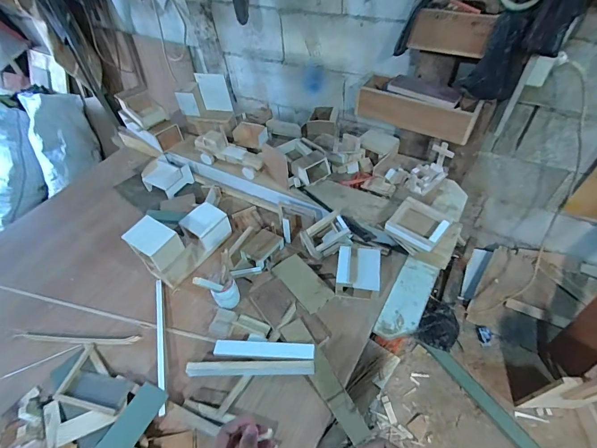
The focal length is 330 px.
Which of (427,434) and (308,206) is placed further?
(427,434)

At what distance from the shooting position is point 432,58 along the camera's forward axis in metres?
1.057

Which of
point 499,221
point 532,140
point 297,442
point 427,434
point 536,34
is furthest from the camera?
point 499,221

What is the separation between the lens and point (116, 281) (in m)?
0.979

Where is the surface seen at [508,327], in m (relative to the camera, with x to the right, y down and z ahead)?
(0.926, 0.459, 1.461)

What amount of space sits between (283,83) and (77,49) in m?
1.216

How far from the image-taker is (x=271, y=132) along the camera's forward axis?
1308 mm

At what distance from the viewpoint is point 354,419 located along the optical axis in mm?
679

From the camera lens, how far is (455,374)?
54.92 inches

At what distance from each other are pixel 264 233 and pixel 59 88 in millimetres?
2194

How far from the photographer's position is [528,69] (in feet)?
2.932

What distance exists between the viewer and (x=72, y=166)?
2052mm

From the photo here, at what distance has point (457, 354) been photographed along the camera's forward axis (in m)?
1.439

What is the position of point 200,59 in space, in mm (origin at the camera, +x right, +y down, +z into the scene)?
(-487, -818, 1643)

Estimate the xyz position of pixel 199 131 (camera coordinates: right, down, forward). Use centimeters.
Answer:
(-39.1, -36.8, 131.3)

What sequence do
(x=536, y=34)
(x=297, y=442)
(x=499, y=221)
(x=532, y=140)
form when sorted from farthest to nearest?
(x=499, y=221) → (x=532, y=140) → (x=536, y=34) → (x=297, y=442)

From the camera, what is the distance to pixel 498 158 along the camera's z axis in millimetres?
1272

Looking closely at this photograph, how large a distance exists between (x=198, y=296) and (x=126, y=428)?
320 millimetres

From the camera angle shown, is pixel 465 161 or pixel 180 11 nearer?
pixel 465 161

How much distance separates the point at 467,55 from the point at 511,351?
4.031ft

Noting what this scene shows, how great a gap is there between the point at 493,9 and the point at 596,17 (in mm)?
288

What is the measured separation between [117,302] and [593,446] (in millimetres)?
1714

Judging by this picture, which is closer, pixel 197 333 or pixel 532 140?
pixel 197 333
